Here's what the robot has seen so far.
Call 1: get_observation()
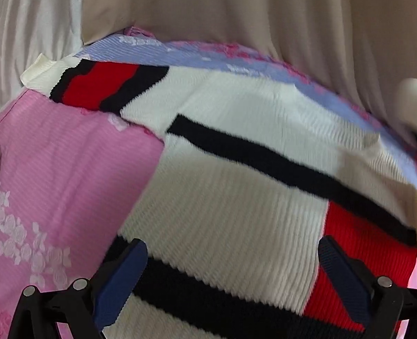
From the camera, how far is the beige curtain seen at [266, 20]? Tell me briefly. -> Depth: 39.5 centimetres.
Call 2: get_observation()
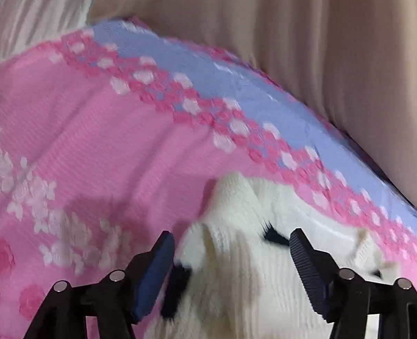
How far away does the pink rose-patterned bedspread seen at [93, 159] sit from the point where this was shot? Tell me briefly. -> It's 22.5 centimetres away.
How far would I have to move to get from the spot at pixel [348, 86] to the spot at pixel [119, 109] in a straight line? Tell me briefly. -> About 51.7 centimetres, straight-line.
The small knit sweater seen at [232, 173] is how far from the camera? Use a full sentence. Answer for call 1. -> The camera is 26.3 centimetres from the small knit sweater seen at [232, 173].
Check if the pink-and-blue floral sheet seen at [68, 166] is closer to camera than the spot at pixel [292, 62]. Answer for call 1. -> yep
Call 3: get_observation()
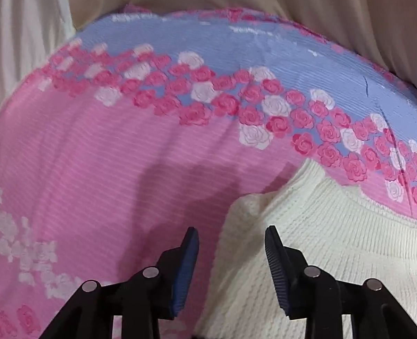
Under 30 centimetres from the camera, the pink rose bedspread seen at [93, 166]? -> yep
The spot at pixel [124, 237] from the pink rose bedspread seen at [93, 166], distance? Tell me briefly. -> I'd say 8.4 centimetres.
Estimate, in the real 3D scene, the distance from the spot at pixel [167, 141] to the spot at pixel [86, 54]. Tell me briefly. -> Approximately 28.0 centimetres.
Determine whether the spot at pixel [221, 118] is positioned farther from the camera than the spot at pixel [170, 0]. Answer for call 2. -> nope
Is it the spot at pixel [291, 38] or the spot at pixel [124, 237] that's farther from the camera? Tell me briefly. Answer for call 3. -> The spot at pixel [291, 38].
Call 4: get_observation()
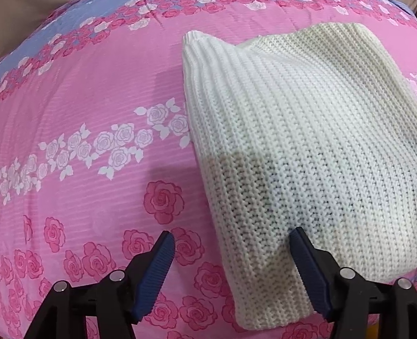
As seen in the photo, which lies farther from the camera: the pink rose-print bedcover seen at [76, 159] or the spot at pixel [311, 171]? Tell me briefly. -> The pink rose-print bedcover seen at [76, 159] is further.
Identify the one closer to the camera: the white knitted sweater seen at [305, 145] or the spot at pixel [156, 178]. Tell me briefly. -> Looks like the white knitted sweater seen at [305, 145].
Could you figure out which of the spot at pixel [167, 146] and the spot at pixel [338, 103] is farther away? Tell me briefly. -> The spot at pixel [167, 146] is more distant.
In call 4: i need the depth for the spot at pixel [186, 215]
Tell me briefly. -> Maybe 17.9 centimetres.
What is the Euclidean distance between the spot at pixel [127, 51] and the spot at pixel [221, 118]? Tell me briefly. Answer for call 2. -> Around 25.5 centimetres.
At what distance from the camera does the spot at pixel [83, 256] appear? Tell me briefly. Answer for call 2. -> Looks like 16.6 centimetres.
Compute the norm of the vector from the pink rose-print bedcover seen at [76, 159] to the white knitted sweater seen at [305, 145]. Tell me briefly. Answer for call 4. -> ~22.4 centimetres
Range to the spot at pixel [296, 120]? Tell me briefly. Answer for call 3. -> 23.3 centimetres from the camera.
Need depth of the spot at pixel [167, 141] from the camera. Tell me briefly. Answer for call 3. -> It's 21.6 centimetres away.
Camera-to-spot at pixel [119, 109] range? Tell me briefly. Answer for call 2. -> Estimated at 28.2 centimetres.
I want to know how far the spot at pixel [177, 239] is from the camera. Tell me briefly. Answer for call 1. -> Maybe 21.1 centimetres.
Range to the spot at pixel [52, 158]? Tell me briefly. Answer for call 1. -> 24.1 centimetres, roughly.
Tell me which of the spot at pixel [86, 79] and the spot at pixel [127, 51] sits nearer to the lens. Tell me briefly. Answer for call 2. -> The spot at pixel [86, 79], it seems.
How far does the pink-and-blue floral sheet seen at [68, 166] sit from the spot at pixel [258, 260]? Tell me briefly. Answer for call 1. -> Looks like 26.1 centimetres.
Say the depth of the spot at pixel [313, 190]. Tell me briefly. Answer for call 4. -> Roughly 11.4 centimetres from the viewpoint.
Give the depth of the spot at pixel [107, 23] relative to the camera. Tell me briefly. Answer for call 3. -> Somewhere near 35.3 centimetres.
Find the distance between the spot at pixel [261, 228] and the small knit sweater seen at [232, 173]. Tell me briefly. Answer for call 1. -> Straight line: 7.6 centimetres.
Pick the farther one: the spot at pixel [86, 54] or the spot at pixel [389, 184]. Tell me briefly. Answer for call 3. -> The spot at pixel [86, 54] is farther.
